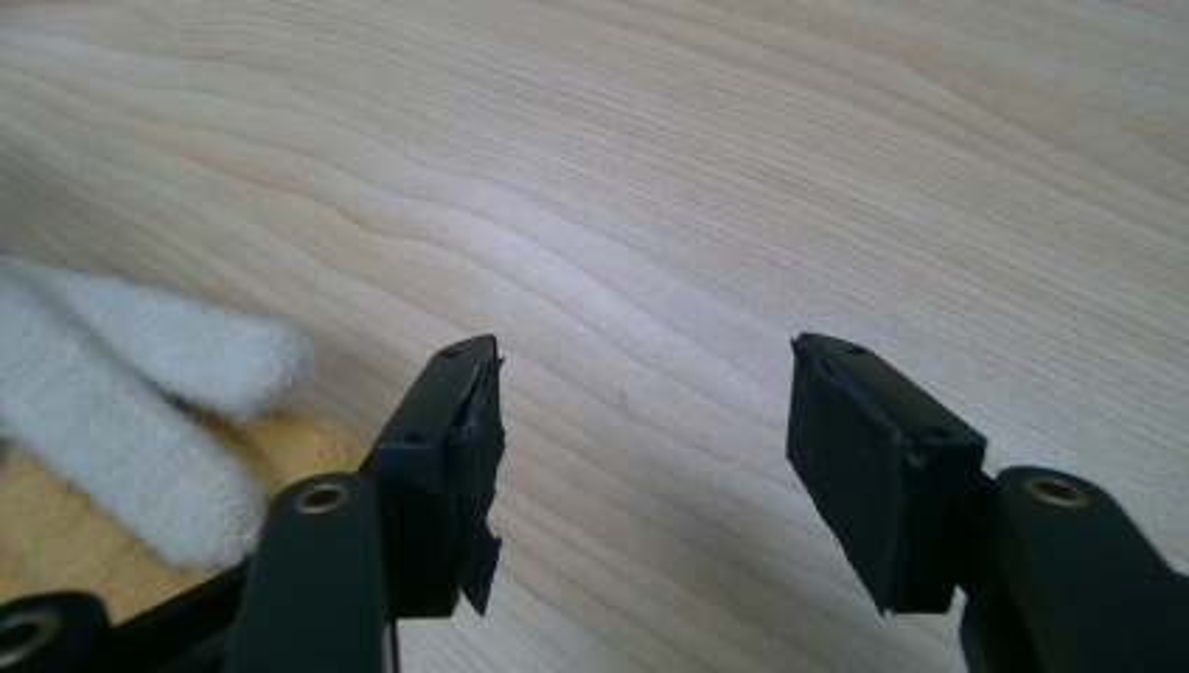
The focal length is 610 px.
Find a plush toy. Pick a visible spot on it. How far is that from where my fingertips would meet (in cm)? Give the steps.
Where the fingertips would meet: at (641, 371), depth ≈ 11.2 cm
Plush toy: at (116, 346), depth ≈ 15.0 cm
Ahead = object depth − fingertip depth = 15.0 − 11.2 = 3.8 cm
Right of the fingertips ≈ -12.7 cm
Down from the fingertips ≈ -0.4 cm
Straight-line distance = √(ahead² + right² + down²) = √(3.8² + (-12.7)² + (-0.4)²) = 13.3 cm
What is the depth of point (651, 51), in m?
0.200
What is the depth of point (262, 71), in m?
0.223
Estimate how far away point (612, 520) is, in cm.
13.7
